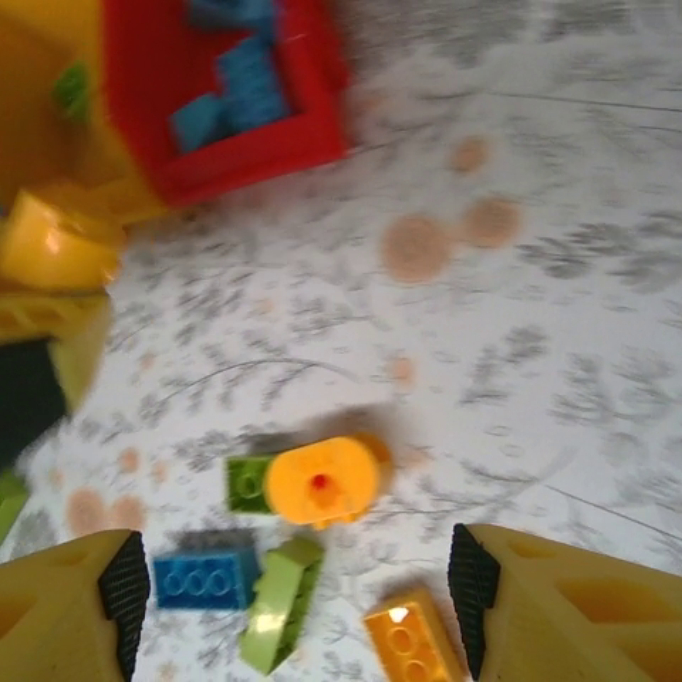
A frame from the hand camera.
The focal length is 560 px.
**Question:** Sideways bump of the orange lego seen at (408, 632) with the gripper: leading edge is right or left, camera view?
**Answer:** right

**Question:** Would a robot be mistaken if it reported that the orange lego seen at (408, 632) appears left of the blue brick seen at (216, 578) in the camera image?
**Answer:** yes

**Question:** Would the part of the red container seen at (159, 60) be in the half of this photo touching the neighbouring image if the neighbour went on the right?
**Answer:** no

